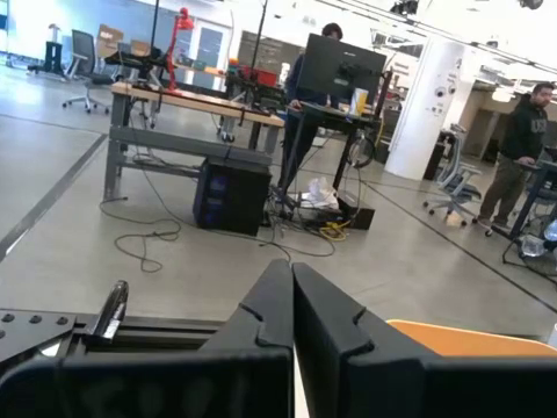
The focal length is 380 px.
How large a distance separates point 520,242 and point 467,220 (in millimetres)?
797

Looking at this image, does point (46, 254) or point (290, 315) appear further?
point (46, 254)

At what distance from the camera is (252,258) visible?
99.56 inches

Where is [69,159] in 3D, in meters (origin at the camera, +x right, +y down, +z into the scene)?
(-1.966, -0.462, 3.416)

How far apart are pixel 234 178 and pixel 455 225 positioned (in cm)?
311.3

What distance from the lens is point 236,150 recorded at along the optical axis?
286.0 centimetres

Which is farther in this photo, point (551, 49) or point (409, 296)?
point (551, 49)

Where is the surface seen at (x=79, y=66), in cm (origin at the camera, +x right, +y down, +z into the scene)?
(-283.5, -202.3, 519.5)

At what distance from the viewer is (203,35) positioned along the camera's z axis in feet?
15.365

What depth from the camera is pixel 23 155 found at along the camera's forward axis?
3212 millimetres

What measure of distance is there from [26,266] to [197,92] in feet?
6.062

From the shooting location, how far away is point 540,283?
357.6 centimetres

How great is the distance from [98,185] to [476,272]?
3.361m

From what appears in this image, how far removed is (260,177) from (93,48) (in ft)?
13.004

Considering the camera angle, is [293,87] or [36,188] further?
[293,87]

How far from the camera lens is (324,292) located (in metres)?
0.085

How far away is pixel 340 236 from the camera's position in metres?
3.378

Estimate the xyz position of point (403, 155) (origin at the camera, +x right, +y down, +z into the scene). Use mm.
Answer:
(1885, -818, 5804)

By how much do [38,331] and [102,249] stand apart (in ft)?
6.724

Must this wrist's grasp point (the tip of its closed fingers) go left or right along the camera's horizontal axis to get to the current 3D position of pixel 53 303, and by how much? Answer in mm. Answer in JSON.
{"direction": "left", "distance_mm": 1017}

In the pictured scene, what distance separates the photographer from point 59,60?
5165 mm

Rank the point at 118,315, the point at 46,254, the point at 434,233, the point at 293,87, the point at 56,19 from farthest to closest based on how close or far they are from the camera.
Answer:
the point at 56,19 → the point at 434,233 → the point at 293,87 → the point at 46,254 → the point at 118,315

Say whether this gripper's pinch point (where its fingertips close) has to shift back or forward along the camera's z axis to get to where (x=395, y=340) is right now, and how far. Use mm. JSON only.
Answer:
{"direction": "back", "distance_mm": 46}

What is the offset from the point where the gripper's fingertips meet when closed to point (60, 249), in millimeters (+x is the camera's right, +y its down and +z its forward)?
(-1233, 205, 1937)

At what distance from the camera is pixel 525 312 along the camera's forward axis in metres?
2.913

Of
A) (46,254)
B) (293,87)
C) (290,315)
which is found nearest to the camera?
(290,315)

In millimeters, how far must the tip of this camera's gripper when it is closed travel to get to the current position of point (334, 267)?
2686
